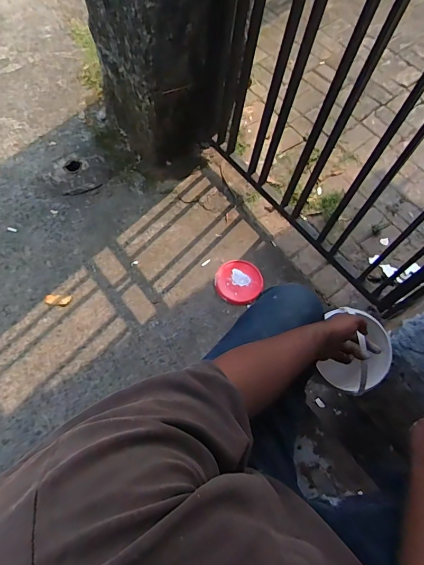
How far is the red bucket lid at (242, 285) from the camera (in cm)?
141.3
